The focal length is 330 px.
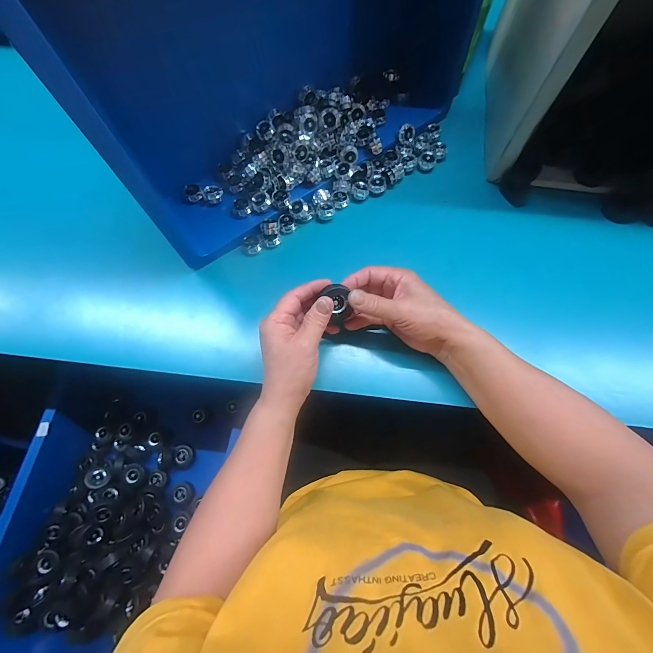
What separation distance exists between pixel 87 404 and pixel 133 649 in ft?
1.45

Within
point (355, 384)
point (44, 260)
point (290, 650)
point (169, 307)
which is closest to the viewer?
point (290, 650)

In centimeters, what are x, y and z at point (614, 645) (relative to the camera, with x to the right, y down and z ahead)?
(14.7, 16.2, 16.6)

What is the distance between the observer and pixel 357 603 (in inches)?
7.77

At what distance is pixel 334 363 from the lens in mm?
374

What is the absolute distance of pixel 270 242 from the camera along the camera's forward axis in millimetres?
422

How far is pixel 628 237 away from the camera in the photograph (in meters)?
0.49

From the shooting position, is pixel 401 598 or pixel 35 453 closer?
pixel 401 598

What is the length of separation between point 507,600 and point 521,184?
0.46m

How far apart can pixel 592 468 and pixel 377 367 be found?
210 mm

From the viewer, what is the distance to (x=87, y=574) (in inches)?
19.14

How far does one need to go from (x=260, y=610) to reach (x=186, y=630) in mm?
73

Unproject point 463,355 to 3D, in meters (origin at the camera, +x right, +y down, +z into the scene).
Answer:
(0.135, 0.028, 0.323)

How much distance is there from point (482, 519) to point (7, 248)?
1.26 m

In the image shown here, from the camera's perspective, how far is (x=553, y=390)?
0.30m

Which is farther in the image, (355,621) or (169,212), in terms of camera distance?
(169,212)

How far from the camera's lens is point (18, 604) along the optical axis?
468 millimetres

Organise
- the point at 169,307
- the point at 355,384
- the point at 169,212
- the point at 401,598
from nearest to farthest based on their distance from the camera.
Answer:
the point at 401,598, the point at 355,384, the point at 169,212, the point at 169,307

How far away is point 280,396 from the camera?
0.30 meters

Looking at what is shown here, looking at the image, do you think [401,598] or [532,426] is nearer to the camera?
[401,598]

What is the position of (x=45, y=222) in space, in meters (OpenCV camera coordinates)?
(-0.820, -0.304, 0.953)

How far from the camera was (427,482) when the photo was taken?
443mm

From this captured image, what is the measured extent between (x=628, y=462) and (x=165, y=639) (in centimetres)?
37.9
